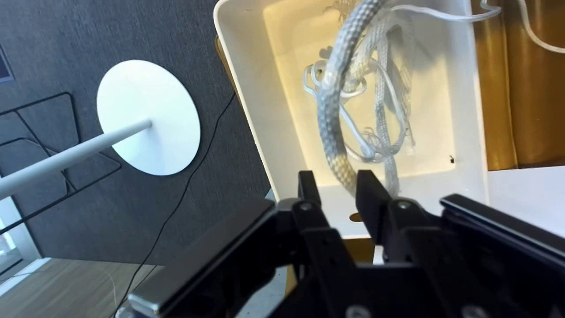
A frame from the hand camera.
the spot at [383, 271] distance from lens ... 4 in.
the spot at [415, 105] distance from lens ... 21 in.
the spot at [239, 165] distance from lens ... 61 in.
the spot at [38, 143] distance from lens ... 76 in.
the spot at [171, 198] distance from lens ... 70 in.
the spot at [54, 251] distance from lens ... 90 in.
